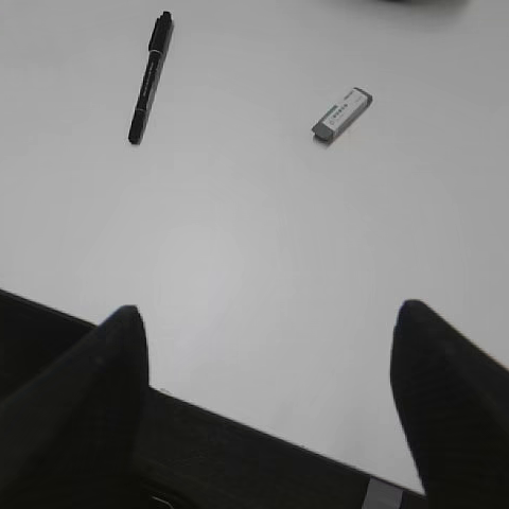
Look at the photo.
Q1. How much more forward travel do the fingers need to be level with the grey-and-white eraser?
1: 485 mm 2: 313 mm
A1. 2

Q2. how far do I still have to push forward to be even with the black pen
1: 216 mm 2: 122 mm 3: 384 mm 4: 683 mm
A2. 3

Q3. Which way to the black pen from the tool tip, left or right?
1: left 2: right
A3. 1

